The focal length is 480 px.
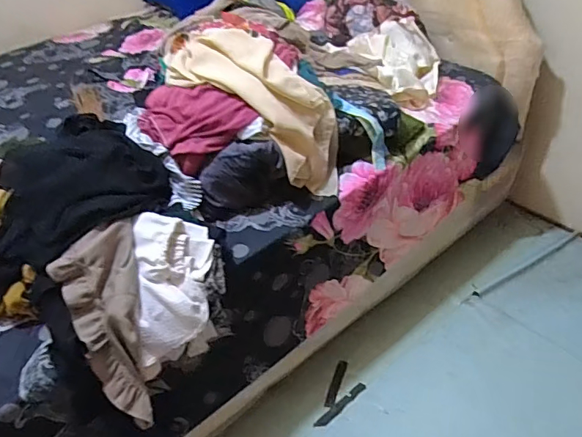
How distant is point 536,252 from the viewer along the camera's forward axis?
1.673m

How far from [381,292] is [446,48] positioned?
0.827 m

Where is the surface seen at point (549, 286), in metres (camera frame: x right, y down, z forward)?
(0.826, 0.217, 1.547)

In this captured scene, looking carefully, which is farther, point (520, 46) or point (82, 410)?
point (520, 46)

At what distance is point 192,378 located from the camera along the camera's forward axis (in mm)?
1038

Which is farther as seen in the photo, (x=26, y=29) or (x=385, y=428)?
(x=26, y=29)

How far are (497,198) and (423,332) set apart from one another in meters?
0.549

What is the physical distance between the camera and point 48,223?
0.873 m

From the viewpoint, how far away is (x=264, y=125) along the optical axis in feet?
3.300

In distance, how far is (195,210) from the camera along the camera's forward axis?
1.022m

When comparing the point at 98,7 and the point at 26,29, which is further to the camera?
the point at 98,7

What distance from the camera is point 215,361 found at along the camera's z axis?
3.480ft

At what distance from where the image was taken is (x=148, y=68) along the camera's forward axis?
63.41 inches

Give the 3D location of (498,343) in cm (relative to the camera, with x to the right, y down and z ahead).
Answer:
(60.9, 36.6, 141.7)

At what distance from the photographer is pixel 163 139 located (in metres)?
1.043

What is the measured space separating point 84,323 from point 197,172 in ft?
1.242

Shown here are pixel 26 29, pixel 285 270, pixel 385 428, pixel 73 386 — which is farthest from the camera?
pixel 26 29

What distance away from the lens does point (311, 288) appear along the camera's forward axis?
46.38 inches

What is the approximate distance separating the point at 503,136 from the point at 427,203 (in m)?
0.328

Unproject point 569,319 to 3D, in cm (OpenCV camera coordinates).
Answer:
(83.0, 30.0, 144.0)

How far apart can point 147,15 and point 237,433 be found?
174.8 cm

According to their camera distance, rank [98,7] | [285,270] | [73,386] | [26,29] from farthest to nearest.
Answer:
[98,7] → [26,29] → [285,270] → [73,386]

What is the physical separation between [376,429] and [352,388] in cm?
12.6
